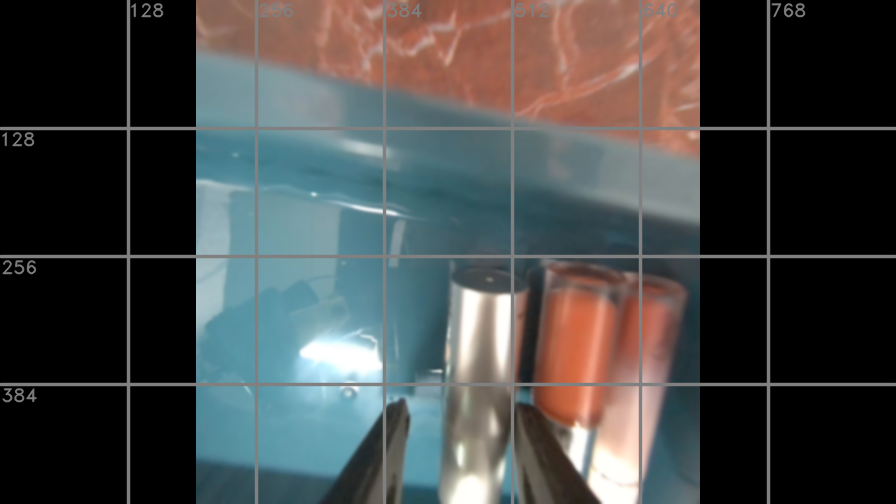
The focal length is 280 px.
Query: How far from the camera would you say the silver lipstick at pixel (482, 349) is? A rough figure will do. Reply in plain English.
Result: Somewhere near 3 inches.
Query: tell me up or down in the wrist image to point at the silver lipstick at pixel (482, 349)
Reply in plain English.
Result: In the picture, up.
